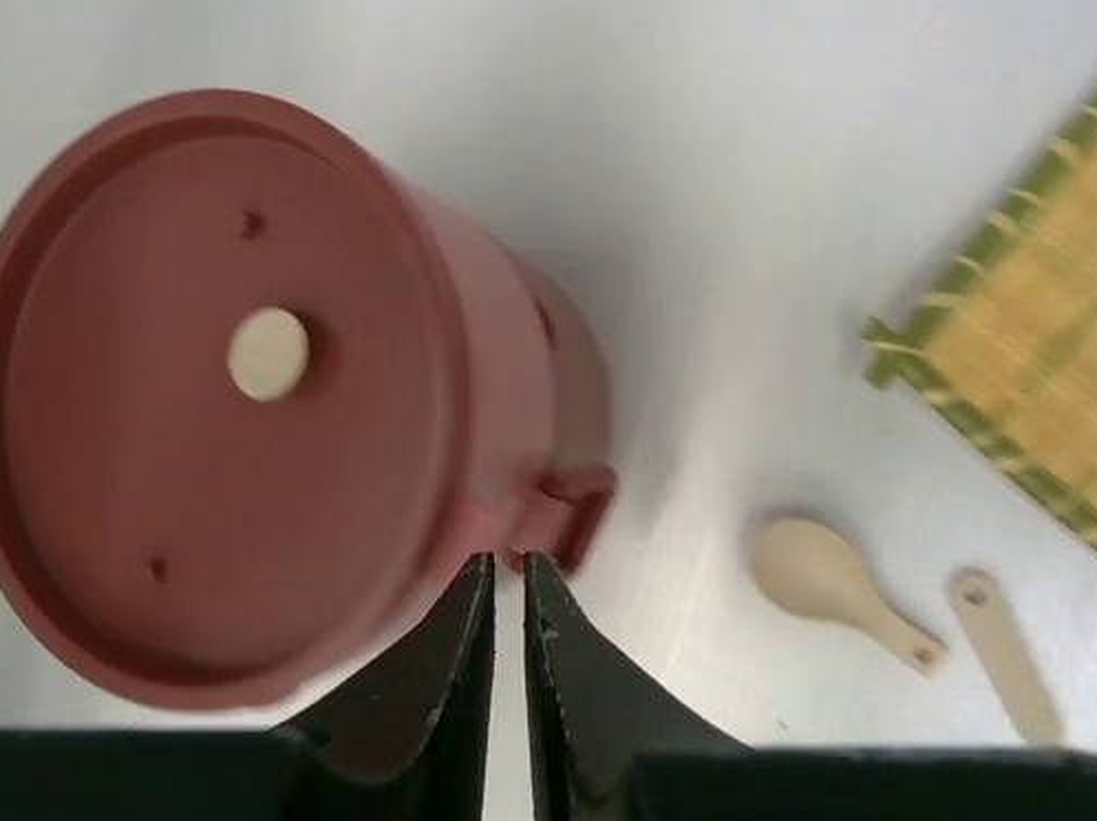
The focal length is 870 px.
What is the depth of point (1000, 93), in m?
0.294
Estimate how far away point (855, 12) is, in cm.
31.0
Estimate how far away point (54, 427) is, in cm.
22.3
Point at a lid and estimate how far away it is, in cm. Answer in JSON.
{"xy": [208, 429], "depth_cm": 20.5}
